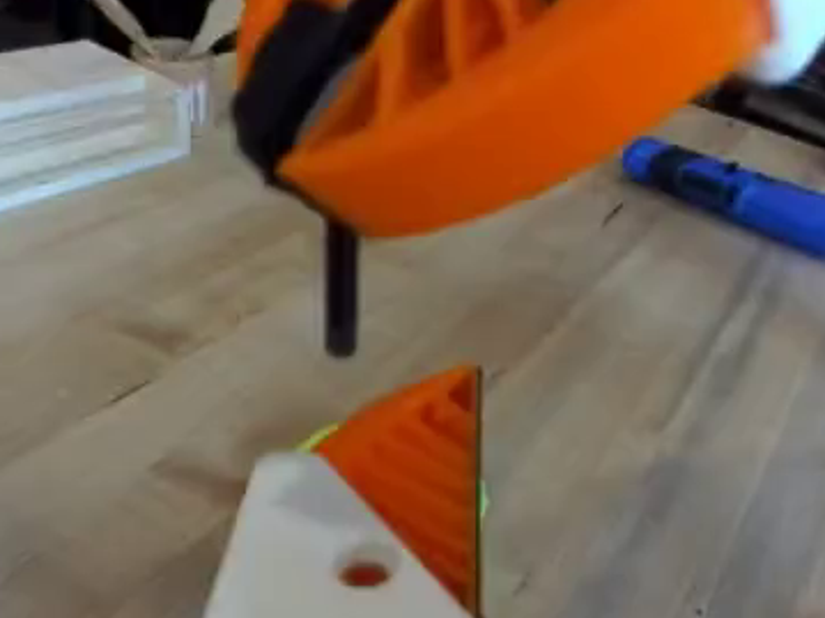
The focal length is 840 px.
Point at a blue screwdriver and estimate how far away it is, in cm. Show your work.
Position in the image: (750, 191)
Edges: (736, 226), (756, 170)
Apparent span = √((756 − 736)² + (226 − 170)²) = 59 px
True span ≈ 4.8 cm
Depth = focal length × true span ÷ apparent span = 840 × 4.8 ÷ 59 = 68.3 cm
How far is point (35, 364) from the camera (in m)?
0.42
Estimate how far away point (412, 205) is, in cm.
10.9
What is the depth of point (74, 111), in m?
0.56
